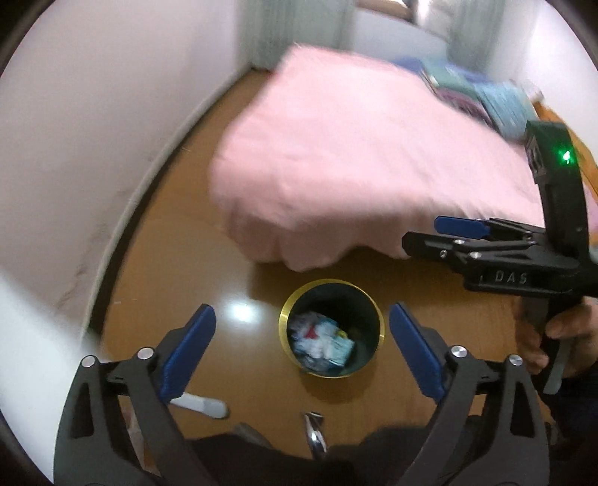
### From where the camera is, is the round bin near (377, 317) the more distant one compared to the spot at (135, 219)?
No.

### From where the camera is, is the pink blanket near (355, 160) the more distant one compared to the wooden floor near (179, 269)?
No.

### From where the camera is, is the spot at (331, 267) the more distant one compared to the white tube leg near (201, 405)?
Yes.

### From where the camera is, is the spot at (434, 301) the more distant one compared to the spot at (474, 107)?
No.

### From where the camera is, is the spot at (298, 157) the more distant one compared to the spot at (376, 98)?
No.

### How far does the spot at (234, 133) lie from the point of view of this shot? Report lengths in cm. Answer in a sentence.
Its depth is about 55.6 centimeters.

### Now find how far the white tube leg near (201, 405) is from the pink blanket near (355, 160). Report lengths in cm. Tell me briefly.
Close to 82.7 centimeters.

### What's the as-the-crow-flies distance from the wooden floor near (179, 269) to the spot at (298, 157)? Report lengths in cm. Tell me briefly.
Roughly 59.5 centimeters in a straight line.

